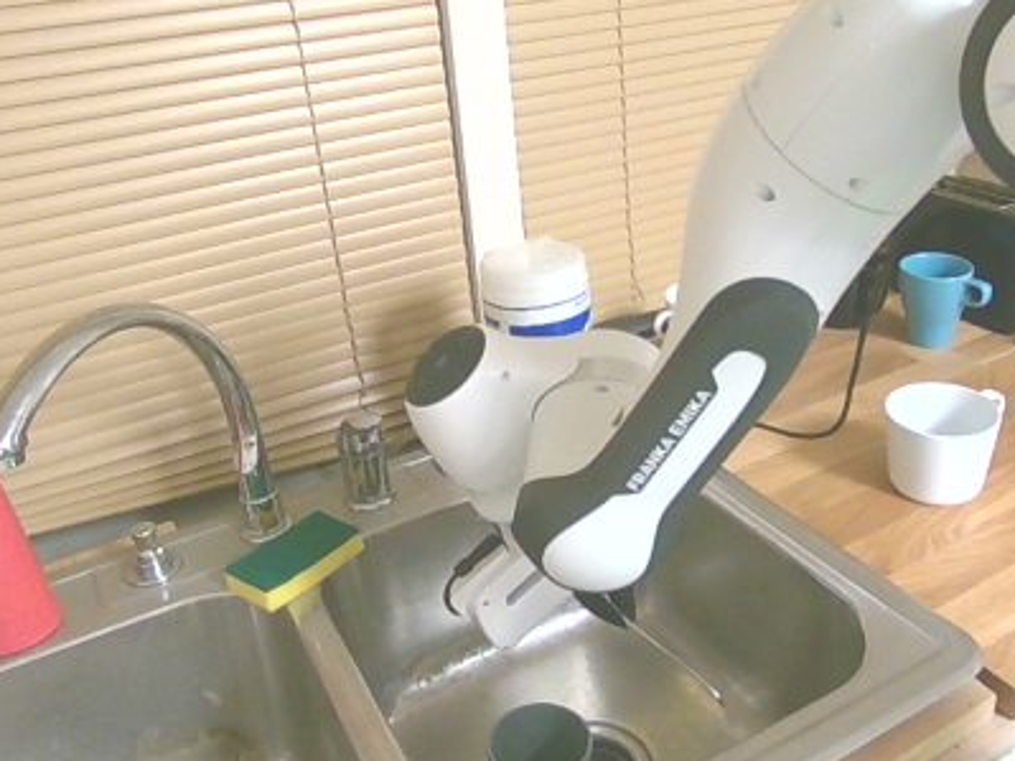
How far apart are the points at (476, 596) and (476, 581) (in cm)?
1.2
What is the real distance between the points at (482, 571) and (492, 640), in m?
0.060
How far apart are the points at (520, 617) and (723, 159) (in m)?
0.438
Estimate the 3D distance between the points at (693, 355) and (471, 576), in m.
0.335
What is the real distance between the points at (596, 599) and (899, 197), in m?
0.484
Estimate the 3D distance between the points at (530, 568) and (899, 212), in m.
0.415
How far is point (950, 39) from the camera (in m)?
0.437
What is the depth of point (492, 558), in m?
0.775
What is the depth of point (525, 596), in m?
0.791
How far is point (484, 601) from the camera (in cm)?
76.8
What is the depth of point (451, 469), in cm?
70.5
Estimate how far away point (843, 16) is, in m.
0.458
